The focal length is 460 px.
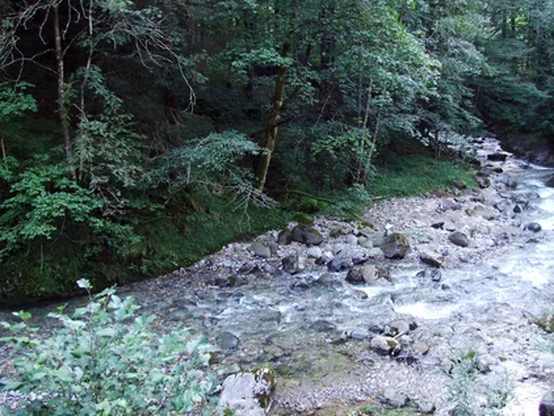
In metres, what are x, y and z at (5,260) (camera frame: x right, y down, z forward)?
(-5.22, 1.02, 9.12)

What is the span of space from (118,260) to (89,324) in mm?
7746

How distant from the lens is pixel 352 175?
14.8 m

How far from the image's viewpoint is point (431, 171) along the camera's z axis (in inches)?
705

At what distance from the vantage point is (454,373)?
5293 millimetres

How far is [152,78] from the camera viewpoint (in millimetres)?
11259

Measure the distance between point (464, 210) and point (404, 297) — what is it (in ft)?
22.4

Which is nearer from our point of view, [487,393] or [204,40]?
[487,393]

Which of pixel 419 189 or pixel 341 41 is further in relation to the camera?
pixel 419 189

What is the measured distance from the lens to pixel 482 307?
875 cm

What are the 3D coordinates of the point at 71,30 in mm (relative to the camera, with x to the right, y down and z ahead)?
(-4629, -3997, 10762)

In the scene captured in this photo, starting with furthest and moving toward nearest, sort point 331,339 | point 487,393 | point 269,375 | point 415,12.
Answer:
point 415,12, point 331,339, point 269,375, point 487,393

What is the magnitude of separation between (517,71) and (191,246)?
2237cm

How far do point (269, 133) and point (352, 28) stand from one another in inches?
141

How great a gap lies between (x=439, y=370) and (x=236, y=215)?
6932mm

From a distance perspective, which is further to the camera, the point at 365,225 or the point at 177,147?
the point at 365,225

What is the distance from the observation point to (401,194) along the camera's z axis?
52.0ft

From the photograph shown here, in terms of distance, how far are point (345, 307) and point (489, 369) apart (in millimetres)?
2974

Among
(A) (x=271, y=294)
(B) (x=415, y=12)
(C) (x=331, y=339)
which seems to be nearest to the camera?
(C) (x=331, y=339)

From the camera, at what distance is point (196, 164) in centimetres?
1006

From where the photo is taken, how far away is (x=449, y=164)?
18.6 meters

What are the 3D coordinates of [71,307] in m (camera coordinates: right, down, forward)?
(-3.88, 1.90, 8.88)

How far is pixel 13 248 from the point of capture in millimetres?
9092
